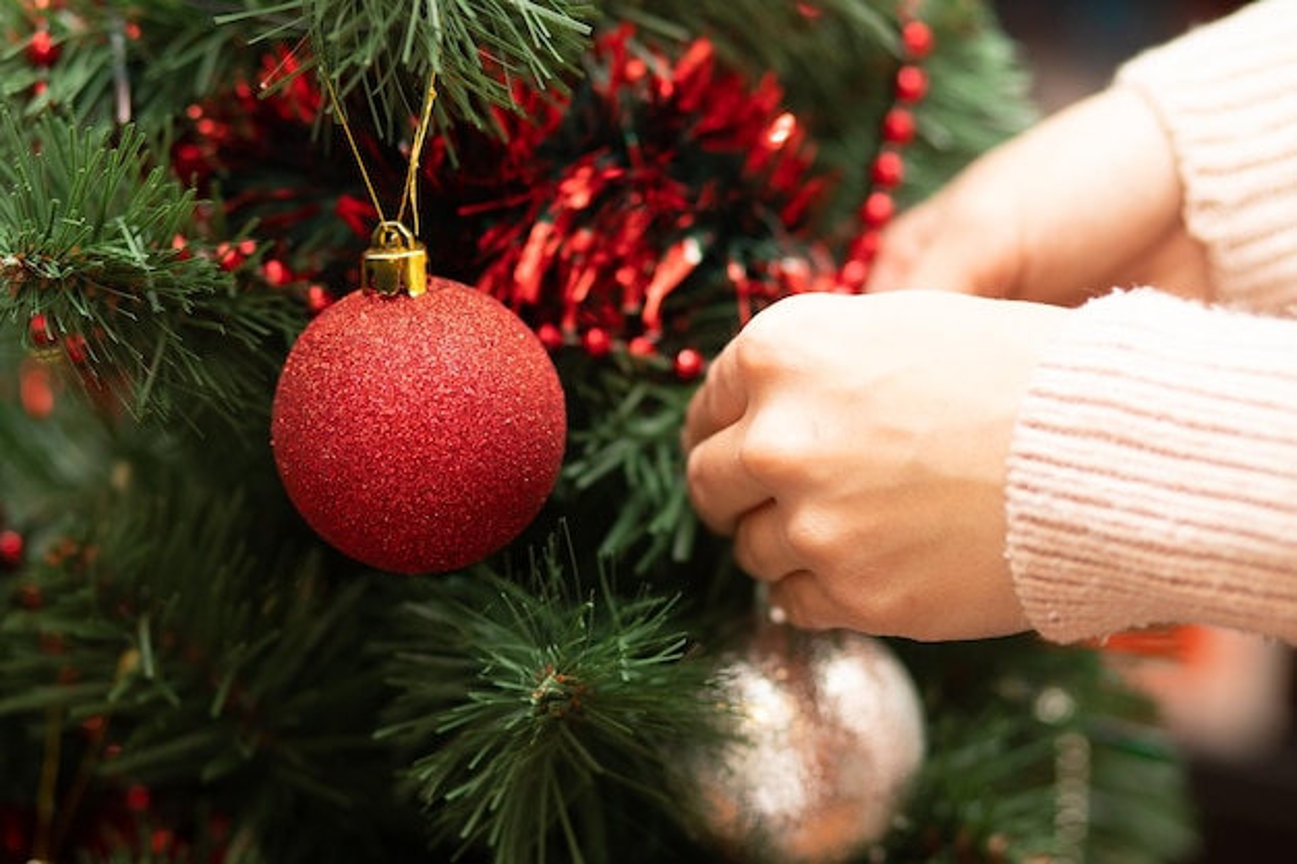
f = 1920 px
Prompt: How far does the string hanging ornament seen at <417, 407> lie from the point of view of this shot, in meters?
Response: In camera coordinates, the string hanging ornament seen at <417, 407> has a depth of 0.434 m.

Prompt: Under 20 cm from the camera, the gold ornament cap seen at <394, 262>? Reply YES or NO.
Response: NO

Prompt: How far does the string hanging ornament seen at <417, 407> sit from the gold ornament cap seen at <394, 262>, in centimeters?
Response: The estimated distance from the string hanging ornament seen at <417, 407> to the gold ornament cap seen at <394, 262> is 3.7 cm.

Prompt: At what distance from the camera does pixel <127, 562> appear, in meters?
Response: In this image, the depth of pixel <127, 562> is roughly 0.519 m.

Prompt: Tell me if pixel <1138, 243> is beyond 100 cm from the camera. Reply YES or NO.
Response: NO

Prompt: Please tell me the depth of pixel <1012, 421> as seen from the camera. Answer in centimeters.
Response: Along the camera's viewing axis, pixel <1012, 421> is 43.9 cm out.

